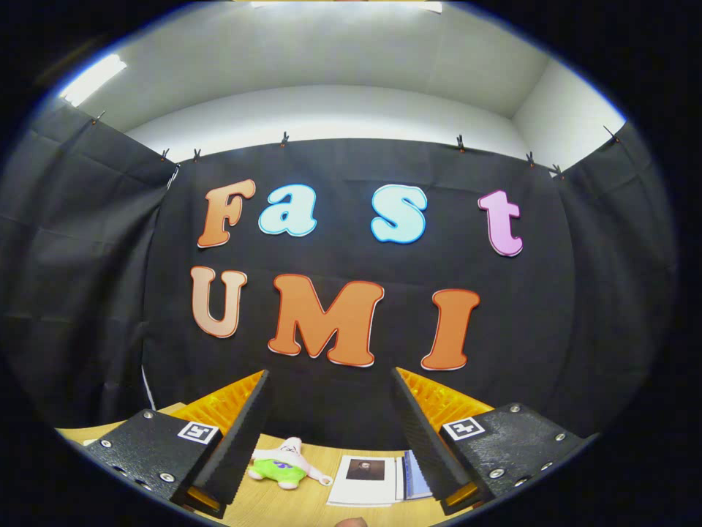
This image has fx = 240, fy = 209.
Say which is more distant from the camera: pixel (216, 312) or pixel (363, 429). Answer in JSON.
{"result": "pixel (216, 312)"}

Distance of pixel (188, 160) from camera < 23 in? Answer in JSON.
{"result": false}

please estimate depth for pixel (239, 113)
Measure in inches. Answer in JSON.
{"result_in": 52.1}

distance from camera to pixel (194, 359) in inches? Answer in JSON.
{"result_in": 30.4}

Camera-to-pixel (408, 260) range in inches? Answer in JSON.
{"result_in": 30.8}

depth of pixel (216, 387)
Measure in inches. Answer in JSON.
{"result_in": 28.7}

